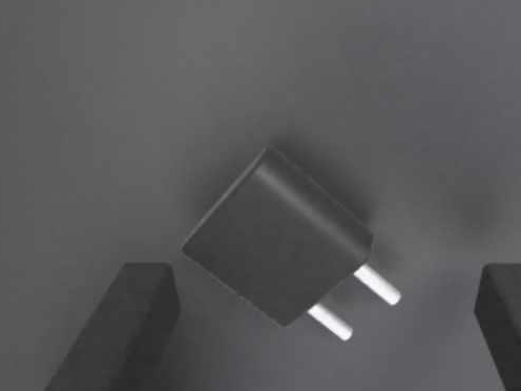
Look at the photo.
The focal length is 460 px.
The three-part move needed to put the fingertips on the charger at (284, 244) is 0.4 in left, 0.3 in up and 0.2 in forward.
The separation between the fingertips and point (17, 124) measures 3.7 in.
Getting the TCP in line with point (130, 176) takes 2.2 in left and 0.6 in up.
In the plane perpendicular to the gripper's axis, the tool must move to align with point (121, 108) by 2.1 in left and 1.4 in up.
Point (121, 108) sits 4.7 in from the camera.
